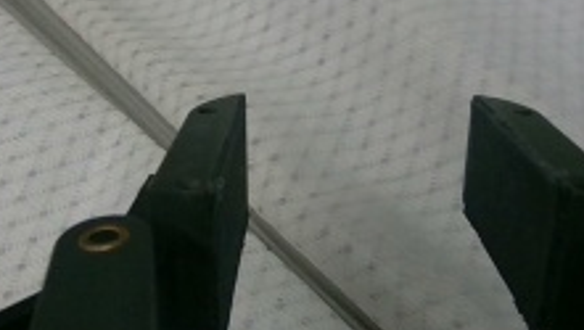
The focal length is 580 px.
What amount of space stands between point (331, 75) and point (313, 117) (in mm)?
15

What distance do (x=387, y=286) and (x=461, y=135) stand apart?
0.04m

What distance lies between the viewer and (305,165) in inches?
6.03

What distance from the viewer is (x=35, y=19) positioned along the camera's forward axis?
0.596 feet

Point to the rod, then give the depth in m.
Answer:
[14,9], 0.184 m

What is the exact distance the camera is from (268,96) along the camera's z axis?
6.41 inches

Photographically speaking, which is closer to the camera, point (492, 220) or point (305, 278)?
point (492, 220)

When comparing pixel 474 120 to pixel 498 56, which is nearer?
pixel 474 120

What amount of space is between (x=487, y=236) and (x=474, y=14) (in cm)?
9.4

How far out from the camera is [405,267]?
0.465 feet

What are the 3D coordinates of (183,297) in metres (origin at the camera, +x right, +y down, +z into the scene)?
(-0.014, 0.017, 0.076)

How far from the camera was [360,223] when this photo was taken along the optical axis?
0.15 metres

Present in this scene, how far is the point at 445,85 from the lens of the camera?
15.8 centimetres

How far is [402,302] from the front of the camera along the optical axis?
0.455ft

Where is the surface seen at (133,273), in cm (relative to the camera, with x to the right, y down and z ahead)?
(-1.7, 1.2, 6.4)

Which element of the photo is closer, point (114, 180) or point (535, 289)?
point (535, 289)

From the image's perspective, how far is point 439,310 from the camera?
13.7cm

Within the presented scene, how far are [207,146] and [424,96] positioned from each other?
0.09 m
